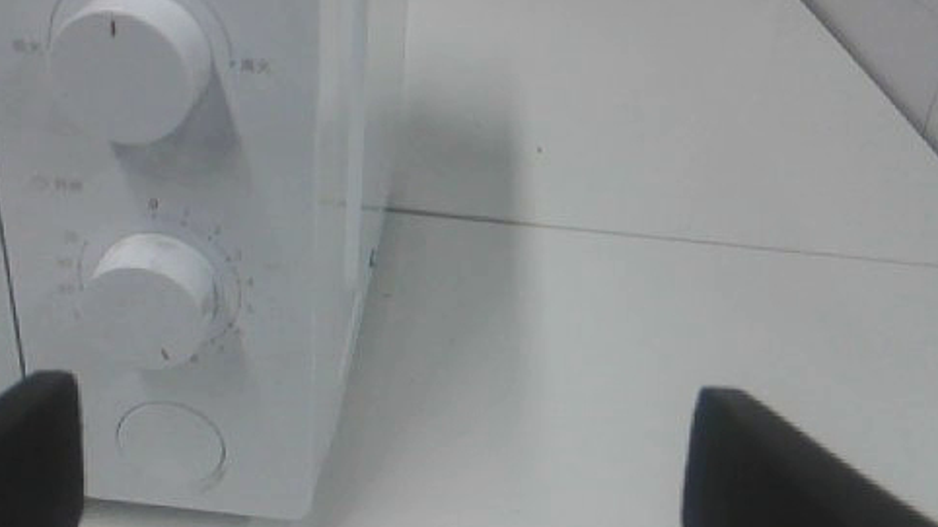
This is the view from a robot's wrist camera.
If the knob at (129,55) gets towed away from the middle of the image, which side goes first, left or right? Left.
Suppose the photo fades out column by column, beginning on the right. Is the microwave at (90,0) gone before the middle of the picture? No.
To drop the knob out of the shot soonest, which way should the camera pan, right or left? Right.
